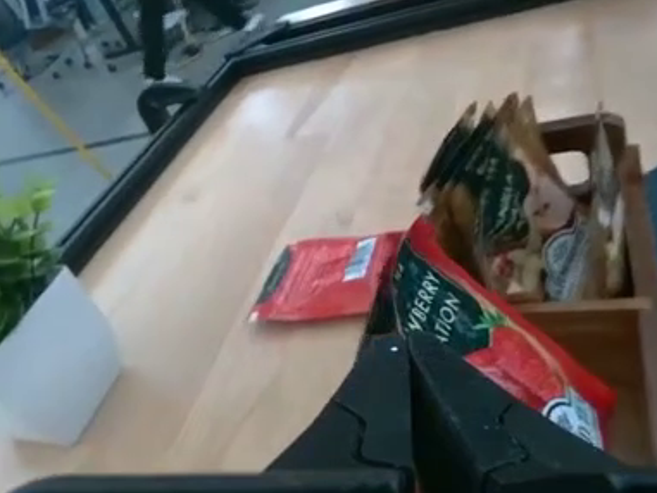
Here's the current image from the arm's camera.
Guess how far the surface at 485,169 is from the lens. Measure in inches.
7.0 in
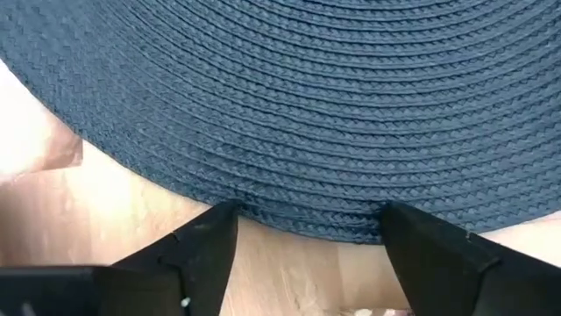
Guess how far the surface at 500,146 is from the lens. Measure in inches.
3.9 in
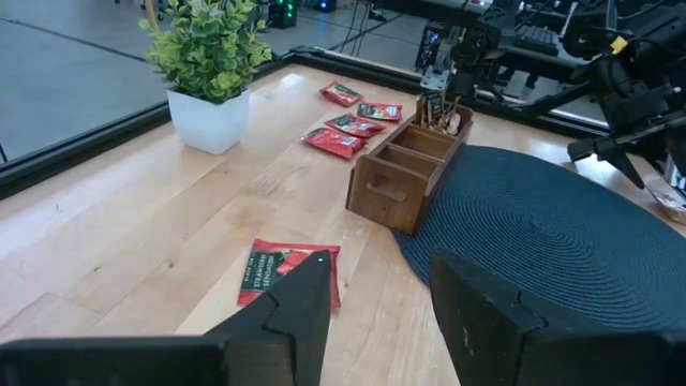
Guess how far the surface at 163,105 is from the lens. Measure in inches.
18.3 in
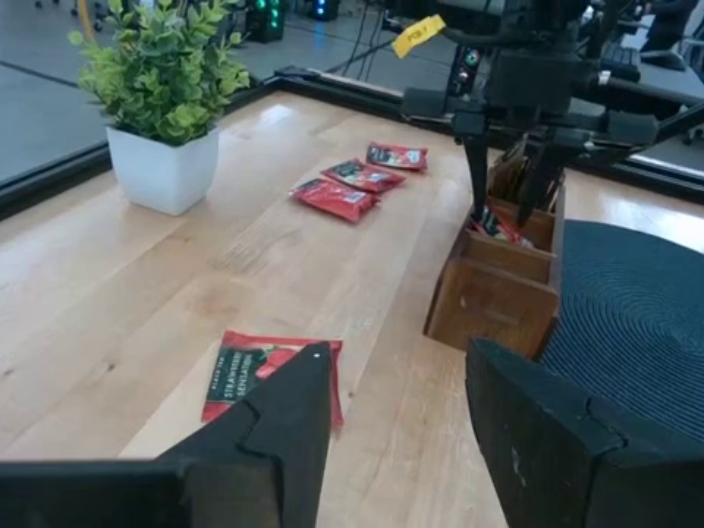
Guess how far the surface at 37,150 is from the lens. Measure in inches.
88.5 in
